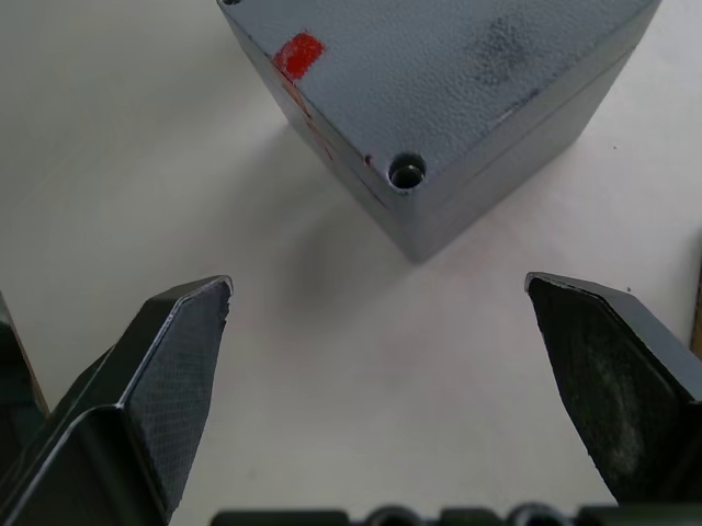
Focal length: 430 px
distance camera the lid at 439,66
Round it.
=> 9 cm
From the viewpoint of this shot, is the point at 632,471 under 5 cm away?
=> no
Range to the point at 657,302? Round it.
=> 11 cm
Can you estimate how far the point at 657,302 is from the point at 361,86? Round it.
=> 10 cm
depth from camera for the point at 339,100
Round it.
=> 9 cm
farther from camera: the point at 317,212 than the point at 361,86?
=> yes
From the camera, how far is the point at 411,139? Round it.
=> 9 cm
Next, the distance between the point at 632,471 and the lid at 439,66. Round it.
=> 8 cm
